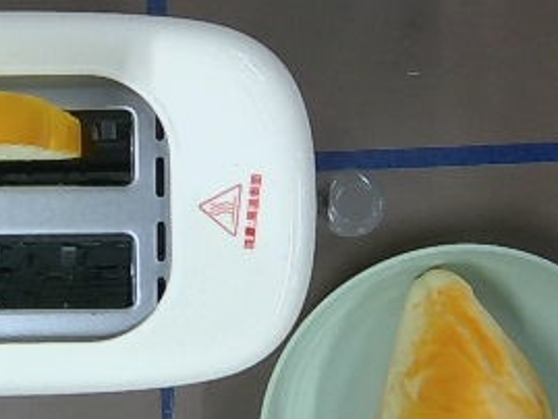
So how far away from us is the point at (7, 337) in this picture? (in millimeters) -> ~319 mm
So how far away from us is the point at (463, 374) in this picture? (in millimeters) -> ~472 mm
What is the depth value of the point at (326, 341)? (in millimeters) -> ~500 mm
